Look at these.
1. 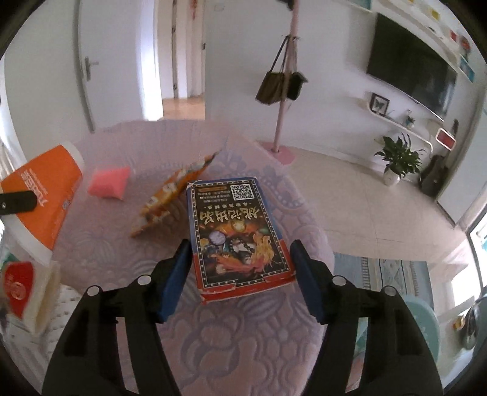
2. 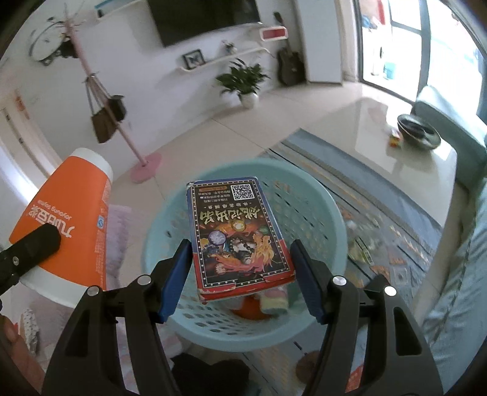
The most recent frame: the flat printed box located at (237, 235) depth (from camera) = 5 inches
